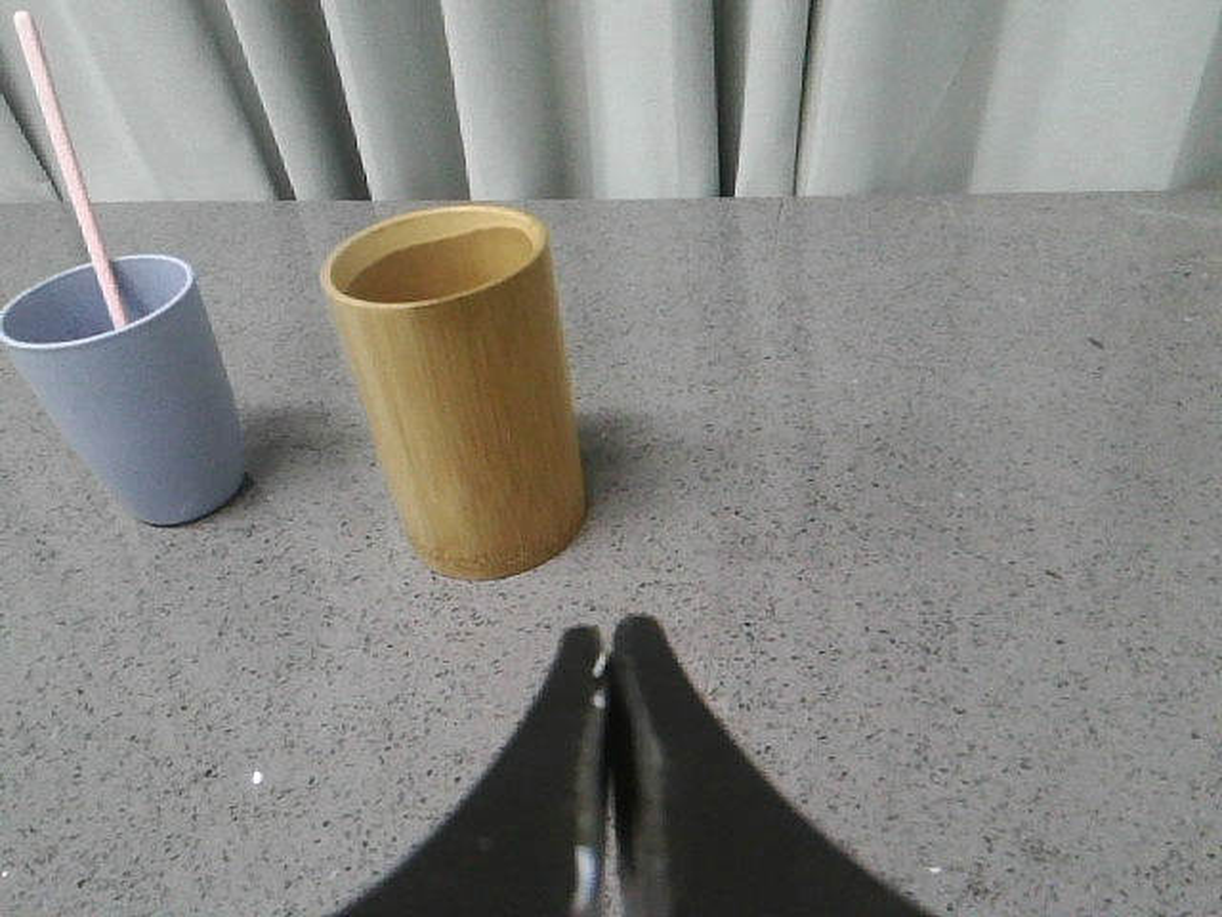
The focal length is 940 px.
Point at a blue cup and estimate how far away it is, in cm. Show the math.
Pixel: (138, 392)
Edges: (84, 266), (167, 524)
Span in the image = √((167 - 84)² + (524 - 266)²) = 271 px
True span ≈ 11.9 cm
Distance = focal length × true span / span in the image = 940 × 11.9 / 271 = 41.3 cm
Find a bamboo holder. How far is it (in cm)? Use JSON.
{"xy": [417, 344], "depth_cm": 31.4}
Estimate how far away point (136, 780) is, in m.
0.323
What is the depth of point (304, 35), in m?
0.694
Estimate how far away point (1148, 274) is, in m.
0.527
